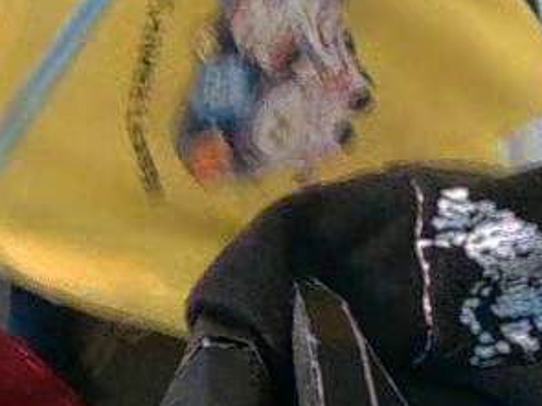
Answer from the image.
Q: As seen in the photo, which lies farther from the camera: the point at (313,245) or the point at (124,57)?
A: The point at (124,57)
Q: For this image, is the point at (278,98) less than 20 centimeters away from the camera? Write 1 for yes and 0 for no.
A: 0
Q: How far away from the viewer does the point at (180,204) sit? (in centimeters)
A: 45 centimeters
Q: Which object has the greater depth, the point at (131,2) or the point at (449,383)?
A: The point at (131,2)
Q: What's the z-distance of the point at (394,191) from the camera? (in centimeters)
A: 12 centimeters
